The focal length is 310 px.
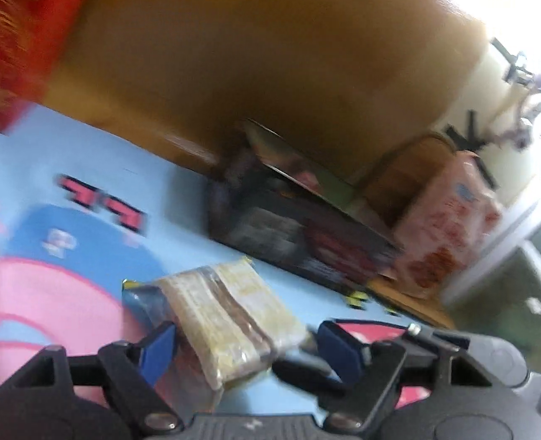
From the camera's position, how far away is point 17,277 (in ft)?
0.413

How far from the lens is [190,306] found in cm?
13.6

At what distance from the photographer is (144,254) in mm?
204

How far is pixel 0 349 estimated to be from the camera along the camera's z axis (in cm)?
9.5

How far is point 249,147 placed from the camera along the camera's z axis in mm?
258

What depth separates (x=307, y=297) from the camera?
0.294 meters

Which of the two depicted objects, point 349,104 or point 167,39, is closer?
point 167,39

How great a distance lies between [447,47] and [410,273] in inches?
13.14

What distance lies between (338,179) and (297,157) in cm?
6.8

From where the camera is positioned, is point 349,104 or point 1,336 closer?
point 1,336

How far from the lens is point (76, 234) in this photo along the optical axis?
0.578 feet

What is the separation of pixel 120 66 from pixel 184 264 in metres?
0.225

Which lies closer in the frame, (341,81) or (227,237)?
(227,237)

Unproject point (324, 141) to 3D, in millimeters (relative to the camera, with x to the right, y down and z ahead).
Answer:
(69, -100, 385)

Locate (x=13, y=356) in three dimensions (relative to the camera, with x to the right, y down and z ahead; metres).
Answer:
(-0.121, 0.061, 0.098)

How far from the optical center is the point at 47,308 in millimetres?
129

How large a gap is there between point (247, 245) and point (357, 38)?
0.807 ft
